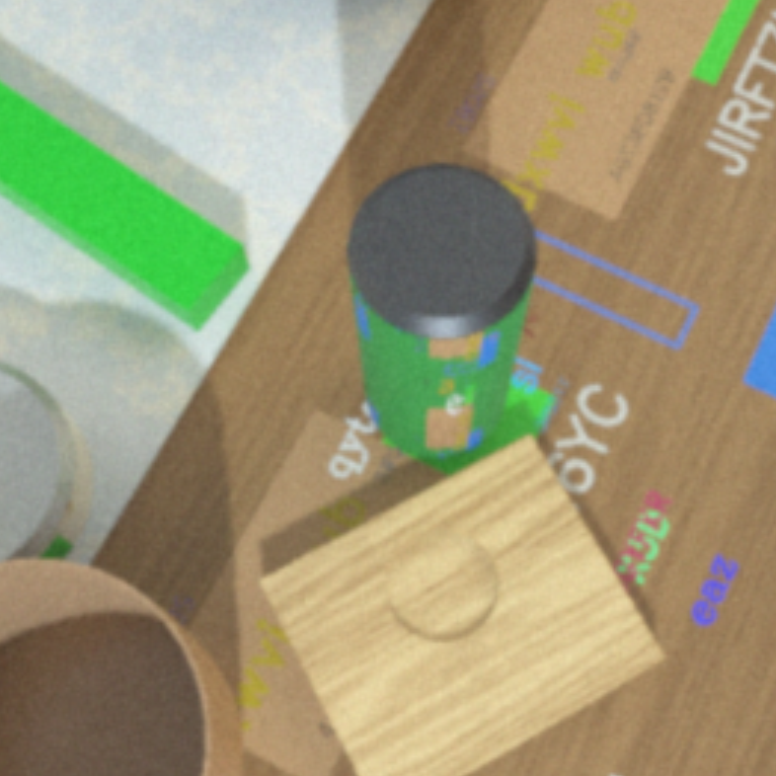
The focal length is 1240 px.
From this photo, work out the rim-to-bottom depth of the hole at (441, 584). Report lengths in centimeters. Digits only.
0.3
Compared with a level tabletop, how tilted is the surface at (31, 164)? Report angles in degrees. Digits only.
0
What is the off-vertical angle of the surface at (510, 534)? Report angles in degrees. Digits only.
90
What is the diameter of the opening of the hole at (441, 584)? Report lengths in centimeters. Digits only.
4.0
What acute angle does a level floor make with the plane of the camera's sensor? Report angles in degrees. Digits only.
18
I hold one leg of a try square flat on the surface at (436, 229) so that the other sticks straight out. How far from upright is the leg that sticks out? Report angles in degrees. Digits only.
0
